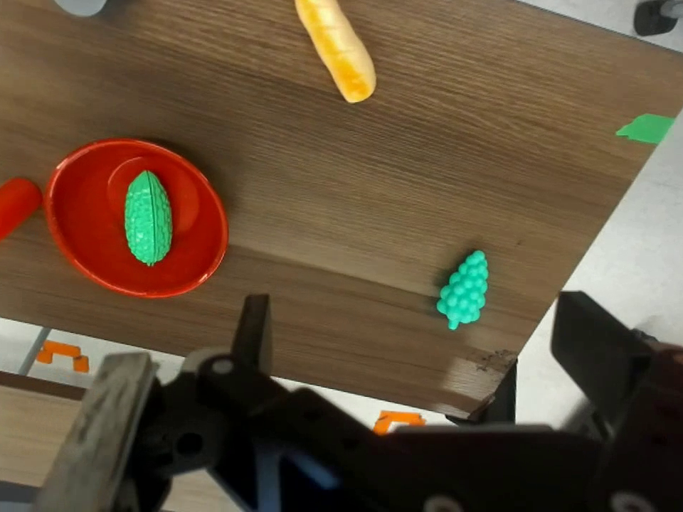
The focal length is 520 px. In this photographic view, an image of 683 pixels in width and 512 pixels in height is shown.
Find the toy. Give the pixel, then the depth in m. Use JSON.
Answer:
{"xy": [339, 52], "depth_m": 0.408}

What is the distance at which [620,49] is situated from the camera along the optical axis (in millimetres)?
429

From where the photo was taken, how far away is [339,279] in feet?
1.789

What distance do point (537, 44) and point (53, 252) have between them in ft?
1.618

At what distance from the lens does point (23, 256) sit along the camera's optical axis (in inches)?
20.81

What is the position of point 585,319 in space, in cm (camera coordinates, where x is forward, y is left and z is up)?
(14.7, -6.7, -1.8)

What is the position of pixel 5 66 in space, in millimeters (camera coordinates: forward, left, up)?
(432, 284, 160)

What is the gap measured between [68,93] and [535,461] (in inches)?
18.78

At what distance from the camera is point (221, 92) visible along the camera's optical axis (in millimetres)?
445

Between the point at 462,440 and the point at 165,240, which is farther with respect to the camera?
the point at 165,240

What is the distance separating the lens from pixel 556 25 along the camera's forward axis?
1.379ft

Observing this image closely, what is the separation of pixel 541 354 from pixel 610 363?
157.6 centimetres

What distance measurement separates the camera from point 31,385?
44.8 centimetres

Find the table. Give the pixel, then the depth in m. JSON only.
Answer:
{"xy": [435, 156], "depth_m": 0.475}

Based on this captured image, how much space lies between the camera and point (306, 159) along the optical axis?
476 mm

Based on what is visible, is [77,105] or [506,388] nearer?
[77,105]

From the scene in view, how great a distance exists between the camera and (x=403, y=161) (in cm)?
47.7

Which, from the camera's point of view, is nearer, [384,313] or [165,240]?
[165,240]

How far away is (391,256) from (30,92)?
360mm
